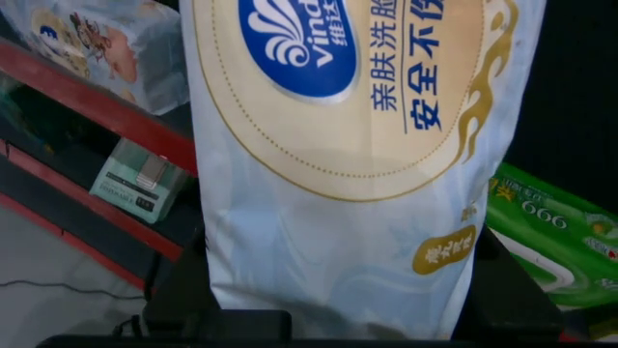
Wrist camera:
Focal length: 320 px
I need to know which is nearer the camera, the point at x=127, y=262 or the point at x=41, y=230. That's the point at x=127, y=262.
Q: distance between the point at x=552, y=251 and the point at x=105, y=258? Somewhere around 134.7 centimetres.
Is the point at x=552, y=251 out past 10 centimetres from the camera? yes
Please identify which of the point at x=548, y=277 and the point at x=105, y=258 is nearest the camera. The nearer one is the point at x=548, y=277.
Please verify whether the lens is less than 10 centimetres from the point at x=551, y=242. no
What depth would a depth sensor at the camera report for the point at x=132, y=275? The point at x=132, y=275 sits about 112.2 centimetres away.
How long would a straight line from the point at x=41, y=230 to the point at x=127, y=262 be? Somewhere around 49.8 centimetres.
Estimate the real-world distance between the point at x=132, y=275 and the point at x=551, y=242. About 123.1 centimetres, straight-line.
